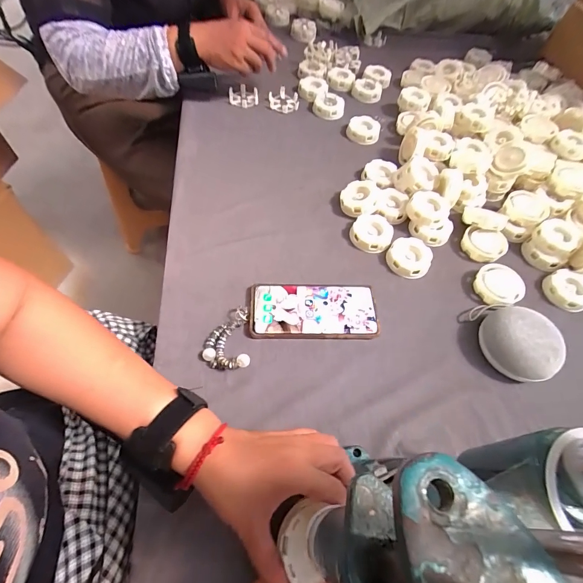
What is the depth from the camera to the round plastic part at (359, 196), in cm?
54.2
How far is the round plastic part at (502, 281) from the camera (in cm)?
49.0
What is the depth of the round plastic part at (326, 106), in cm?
68.2
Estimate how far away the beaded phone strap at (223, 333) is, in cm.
41.2
